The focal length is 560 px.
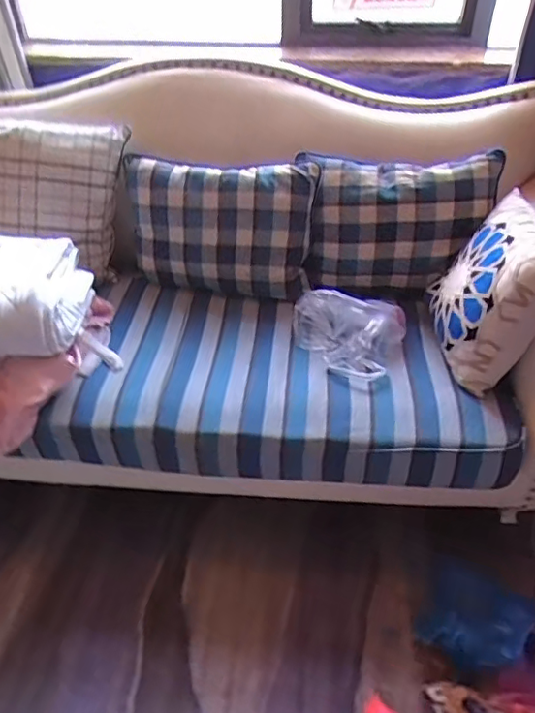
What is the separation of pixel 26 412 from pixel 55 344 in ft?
0.532

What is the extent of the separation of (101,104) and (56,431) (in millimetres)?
884

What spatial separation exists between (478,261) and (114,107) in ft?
3.344

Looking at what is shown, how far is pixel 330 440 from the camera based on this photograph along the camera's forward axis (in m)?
1.156

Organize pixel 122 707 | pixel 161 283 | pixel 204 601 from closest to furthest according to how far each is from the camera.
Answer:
pixel 122 707, pixel 204 601, pixel 161 283

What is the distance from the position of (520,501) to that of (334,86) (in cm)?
105.2

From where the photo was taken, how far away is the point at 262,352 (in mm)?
1308

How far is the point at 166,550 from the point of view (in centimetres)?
132.7

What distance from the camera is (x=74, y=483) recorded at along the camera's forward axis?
1.375m

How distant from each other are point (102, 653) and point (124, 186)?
3.496 feet

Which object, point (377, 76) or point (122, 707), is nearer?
point (122, 707)

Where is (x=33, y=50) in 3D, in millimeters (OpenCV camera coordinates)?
(-645, -842, 1555)

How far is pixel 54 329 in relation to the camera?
3.745ft

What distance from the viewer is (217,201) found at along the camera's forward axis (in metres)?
1.328

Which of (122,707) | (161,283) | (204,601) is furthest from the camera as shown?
(161,283)

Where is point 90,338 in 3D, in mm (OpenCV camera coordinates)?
(-398, -40, 1271)

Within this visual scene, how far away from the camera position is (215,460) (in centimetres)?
123.3

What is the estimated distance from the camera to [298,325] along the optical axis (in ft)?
4.411

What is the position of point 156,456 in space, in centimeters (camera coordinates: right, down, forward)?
(-24.2, 21.9, 123.1)

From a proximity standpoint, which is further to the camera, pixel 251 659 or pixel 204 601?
pixel 204 601

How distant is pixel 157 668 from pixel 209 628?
0.456 ft

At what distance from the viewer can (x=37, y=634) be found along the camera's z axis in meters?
1.181

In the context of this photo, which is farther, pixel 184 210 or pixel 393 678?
pixel 184 210
